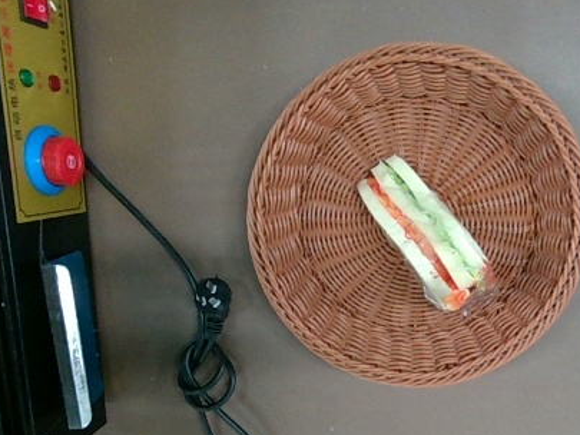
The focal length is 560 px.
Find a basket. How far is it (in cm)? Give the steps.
Pixel: (325, 165)
Endpoints: (419, 45), (419, 385)
Apparent size = 385 - 45 = 340 px
Actual size ≈ 28.8 cm
Distance = focal length * actual size / apparent size = 560 * 28.8 / 340 = 47.4 cm
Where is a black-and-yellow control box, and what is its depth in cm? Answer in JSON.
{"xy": [33, 95], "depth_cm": 45.0}
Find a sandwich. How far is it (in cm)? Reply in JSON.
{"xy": [426, 233], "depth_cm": 43.5}
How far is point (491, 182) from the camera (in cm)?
49.2
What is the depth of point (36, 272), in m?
0.467
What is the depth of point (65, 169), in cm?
46.6
